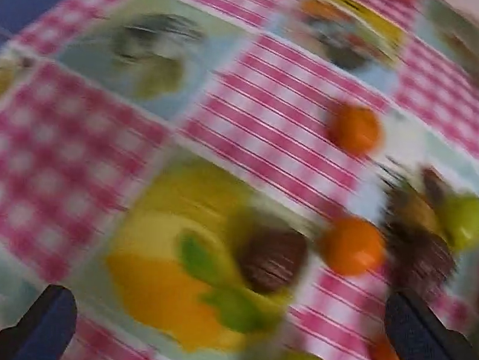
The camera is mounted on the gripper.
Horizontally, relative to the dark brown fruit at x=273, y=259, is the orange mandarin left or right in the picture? Right
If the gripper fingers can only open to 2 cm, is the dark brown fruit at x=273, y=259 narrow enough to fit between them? No
